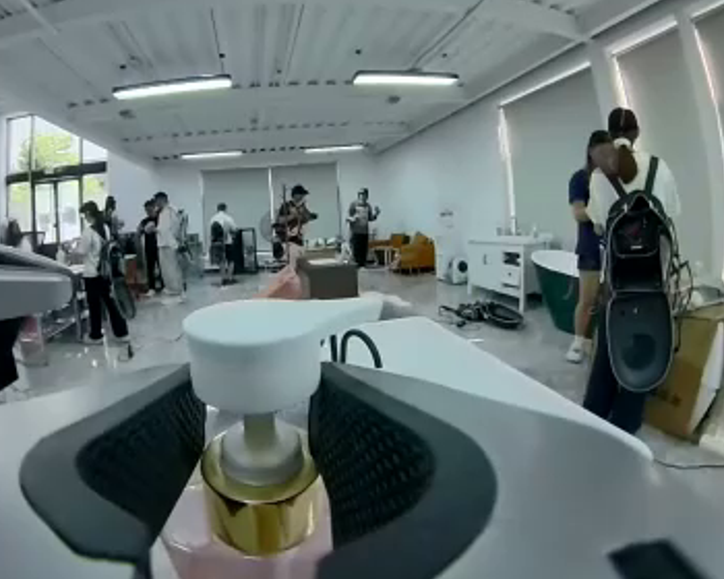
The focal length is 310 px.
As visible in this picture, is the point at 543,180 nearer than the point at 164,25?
No

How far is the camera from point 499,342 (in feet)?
9.487

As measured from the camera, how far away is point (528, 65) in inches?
114.38

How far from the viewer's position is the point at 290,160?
4742 mm

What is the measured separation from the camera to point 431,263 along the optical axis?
5.890 meters

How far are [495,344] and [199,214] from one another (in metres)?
4.453

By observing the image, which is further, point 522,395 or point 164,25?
point 164,25

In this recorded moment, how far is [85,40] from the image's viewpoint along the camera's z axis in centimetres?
126.3

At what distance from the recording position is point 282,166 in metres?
4.671

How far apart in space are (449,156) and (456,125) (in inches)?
20.12

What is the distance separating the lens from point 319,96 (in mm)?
3262

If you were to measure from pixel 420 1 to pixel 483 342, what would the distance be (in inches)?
109.61

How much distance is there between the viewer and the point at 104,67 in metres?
1.707

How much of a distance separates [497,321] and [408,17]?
2.928 meters

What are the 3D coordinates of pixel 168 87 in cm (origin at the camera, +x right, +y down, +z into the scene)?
(-160.9, -171.4, 193.3)

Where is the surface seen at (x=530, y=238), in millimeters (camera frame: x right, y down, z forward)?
(1963, -499, 3598)

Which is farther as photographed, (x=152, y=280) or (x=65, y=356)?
(x=152, y=280)
